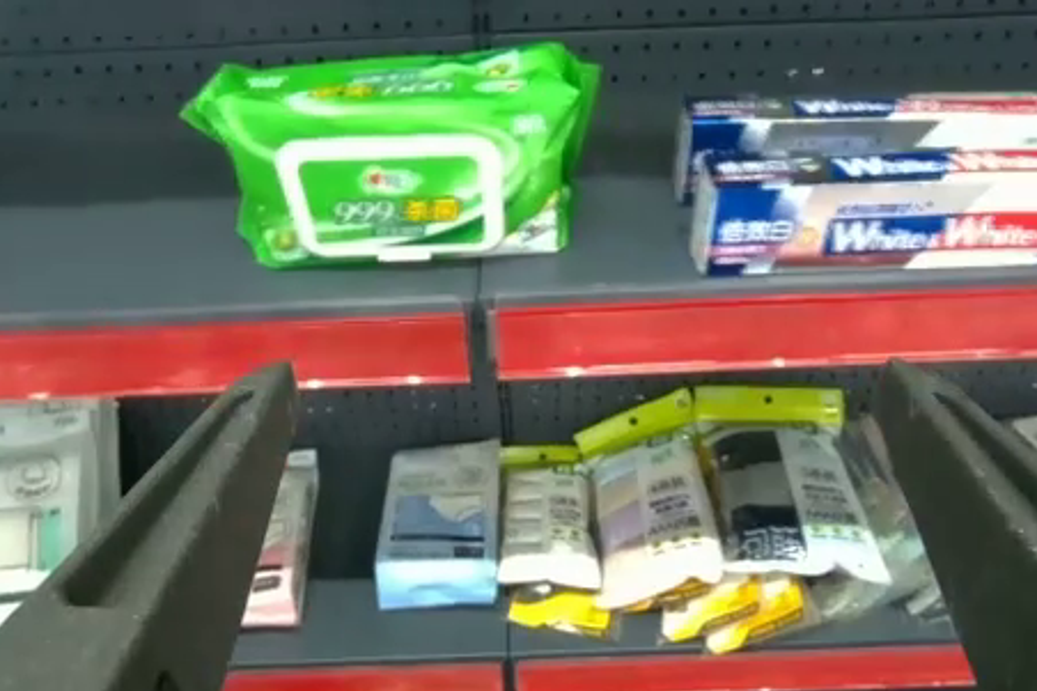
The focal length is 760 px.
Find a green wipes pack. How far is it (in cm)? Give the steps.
Position in the image: (395, 157)
Edge pixels: (387, 58), (402, 259)
Apparent size = √((402 - 387)² + (259 - 58)²) = 202 px
Actual size ≈ 11.0 cm
Depth = focal length × actual size / apparent size = 760 × 11.0 / 202 = 41.4 cm
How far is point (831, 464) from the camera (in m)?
0.767
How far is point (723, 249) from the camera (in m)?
0.417
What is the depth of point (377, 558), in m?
0.756
